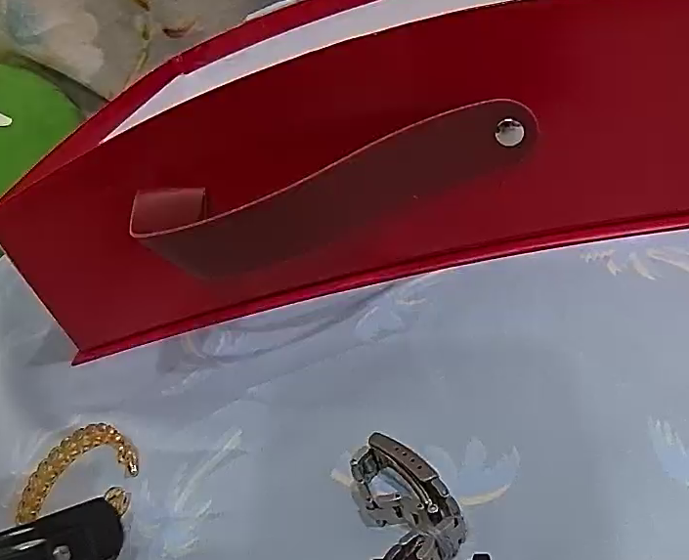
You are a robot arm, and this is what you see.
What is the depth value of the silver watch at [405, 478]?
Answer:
14.6 cm
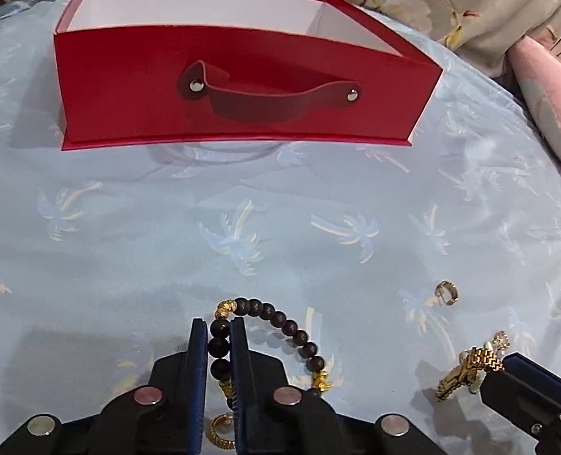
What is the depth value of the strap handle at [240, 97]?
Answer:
20.7 cm
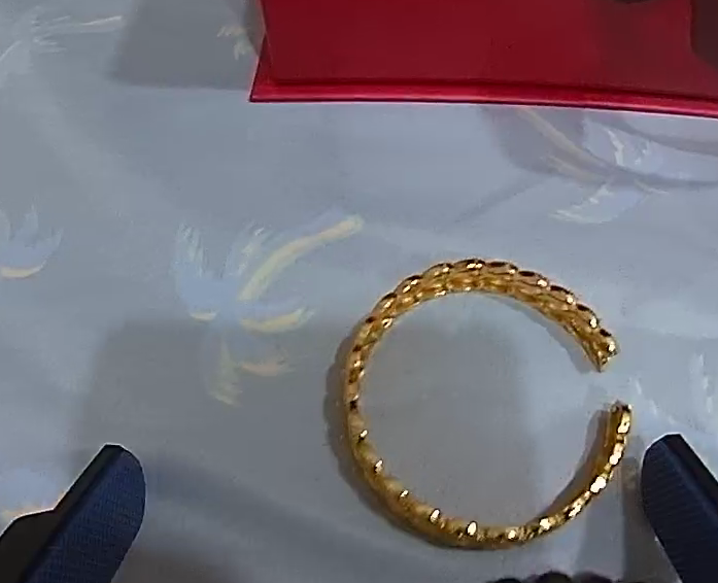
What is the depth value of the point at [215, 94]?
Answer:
17.3 cm
